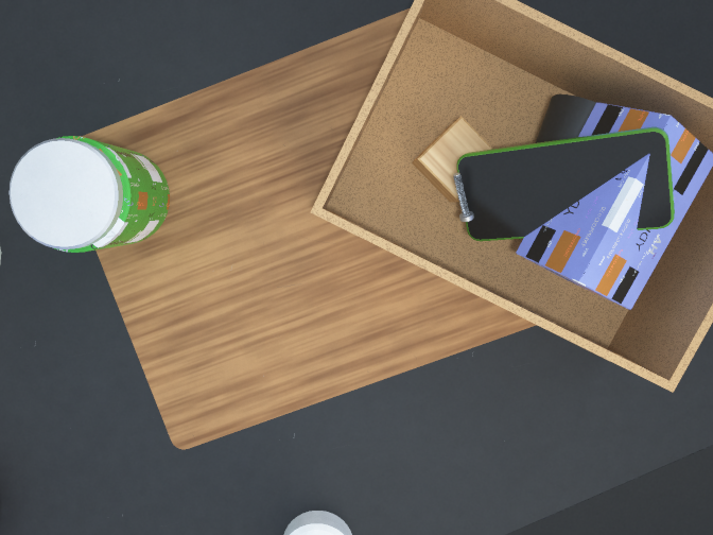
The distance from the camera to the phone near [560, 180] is 52.0 centimeters.
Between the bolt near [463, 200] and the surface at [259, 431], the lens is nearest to the bolt near [463, 200].
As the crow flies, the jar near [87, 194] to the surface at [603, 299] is 45.0 centimeters.
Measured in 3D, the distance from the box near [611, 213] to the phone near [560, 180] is 4.6 centimeters.
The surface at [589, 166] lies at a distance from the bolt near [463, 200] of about 9.6 centimeters.
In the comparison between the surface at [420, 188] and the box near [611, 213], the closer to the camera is the box near [611, 213].
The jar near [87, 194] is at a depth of 47.4 centimeters.
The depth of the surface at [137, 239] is 58.0 centimeters.
